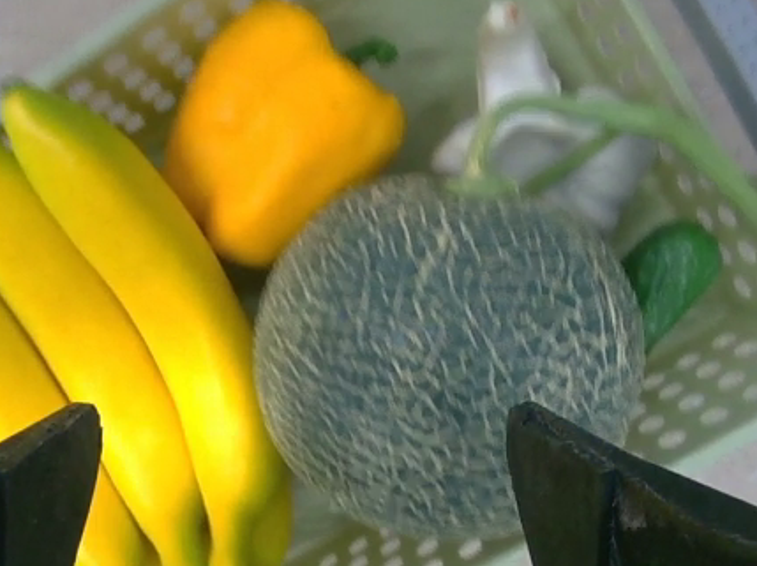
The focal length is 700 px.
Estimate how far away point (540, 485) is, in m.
0.130
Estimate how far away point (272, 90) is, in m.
0.218
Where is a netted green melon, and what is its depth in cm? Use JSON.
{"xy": [445, 346], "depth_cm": 17.4}
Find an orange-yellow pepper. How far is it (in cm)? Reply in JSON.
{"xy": [269, 126], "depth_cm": 21.9}
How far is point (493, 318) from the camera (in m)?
0.174
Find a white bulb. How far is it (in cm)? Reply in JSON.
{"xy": [516, 73], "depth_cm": 23.8}
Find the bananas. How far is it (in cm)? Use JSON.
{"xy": [85, 320], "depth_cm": 22.0}
